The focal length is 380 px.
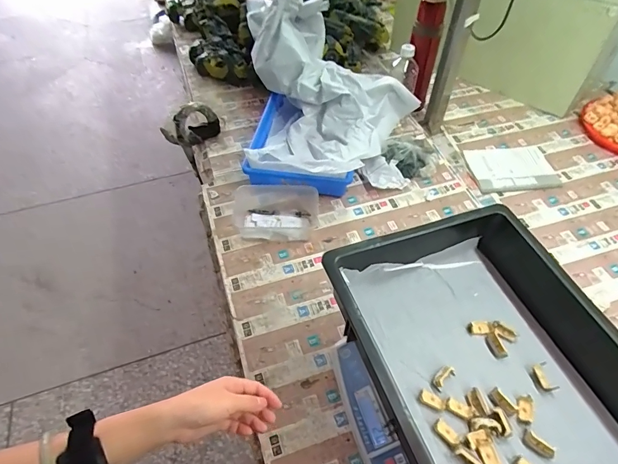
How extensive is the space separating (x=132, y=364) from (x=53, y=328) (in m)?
0.43

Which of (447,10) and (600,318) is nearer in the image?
(600,318)

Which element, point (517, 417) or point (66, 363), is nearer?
point (517, 417)

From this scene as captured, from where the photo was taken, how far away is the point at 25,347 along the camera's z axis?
62.00 inches

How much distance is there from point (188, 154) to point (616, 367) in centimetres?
101.5

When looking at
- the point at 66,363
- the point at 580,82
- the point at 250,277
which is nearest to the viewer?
the point at 250,277

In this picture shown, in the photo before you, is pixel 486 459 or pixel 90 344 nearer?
pixel 486 459

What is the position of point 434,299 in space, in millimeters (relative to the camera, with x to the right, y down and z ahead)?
(196, 106, 597)

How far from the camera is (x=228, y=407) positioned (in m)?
0.42

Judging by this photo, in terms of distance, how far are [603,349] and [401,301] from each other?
12.81 inches

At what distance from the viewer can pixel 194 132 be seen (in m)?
1.03

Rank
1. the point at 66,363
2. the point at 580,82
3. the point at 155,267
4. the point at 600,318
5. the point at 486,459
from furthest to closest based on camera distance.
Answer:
the point at 155,267 > the point at 66,363 > the point at 580,82 > the point at 600,318 > the point at 486,459

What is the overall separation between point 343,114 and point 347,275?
520 millimetres

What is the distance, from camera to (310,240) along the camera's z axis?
82.0 centimetres

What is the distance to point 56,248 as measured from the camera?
1.85 meters

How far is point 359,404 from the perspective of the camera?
22.67 inches

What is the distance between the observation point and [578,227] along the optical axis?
858 mm

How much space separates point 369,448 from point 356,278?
0.24m

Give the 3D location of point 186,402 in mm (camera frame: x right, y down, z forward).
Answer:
(-130, 181, 406)

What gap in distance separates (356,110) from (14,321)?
172.9 cm

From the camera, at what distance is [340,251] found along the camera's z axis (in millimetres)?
543

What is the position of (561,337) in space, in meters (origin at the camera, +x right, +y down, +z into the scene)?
(0.414, 0.173, 0.627)

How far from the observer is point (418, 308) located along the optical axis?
1.916ft
